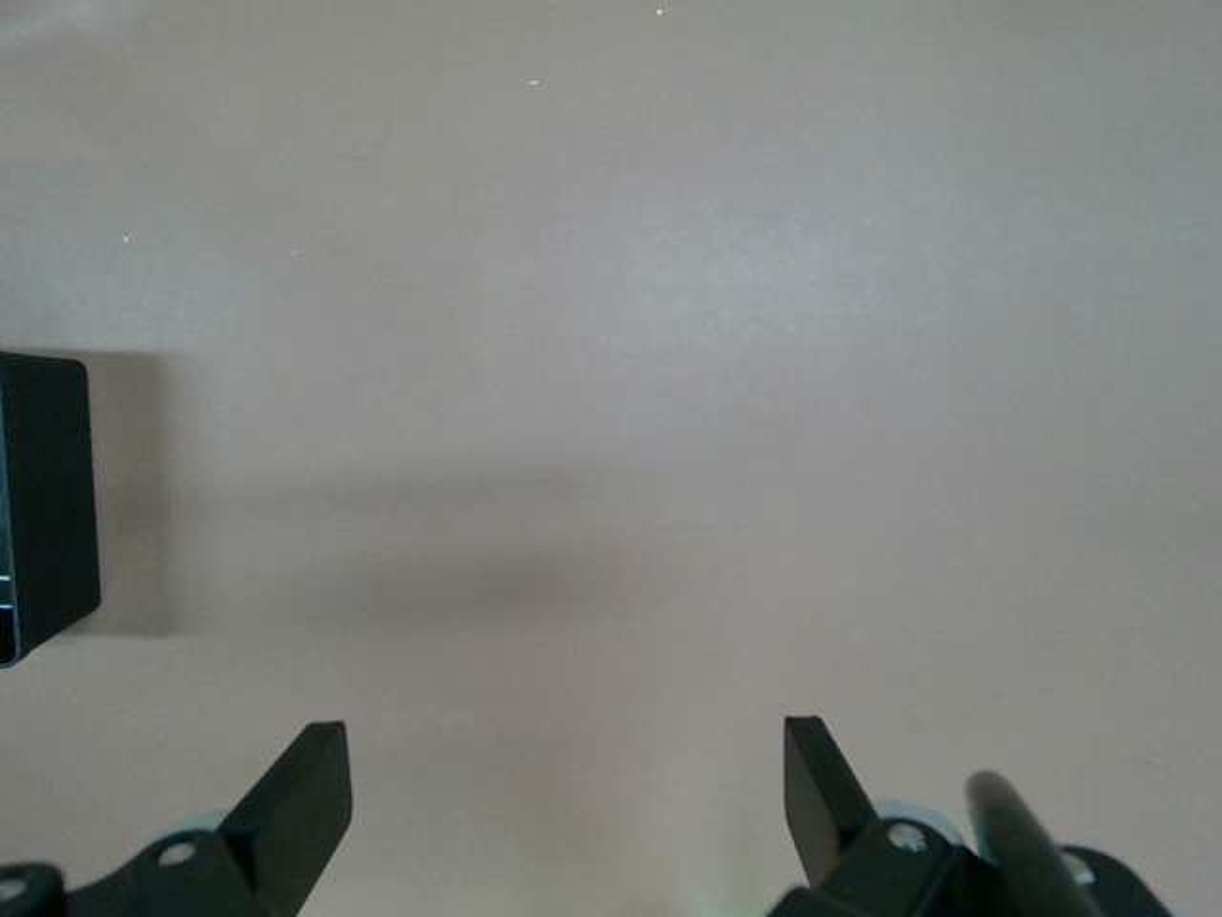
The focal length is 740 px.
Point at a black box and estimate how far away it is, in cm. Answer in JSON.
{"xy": [48, 516], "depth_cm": 57.7}
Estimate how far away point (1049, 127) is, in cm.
59.2
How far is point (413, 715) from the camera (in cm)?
67.1
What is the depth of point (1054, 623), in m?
0.650
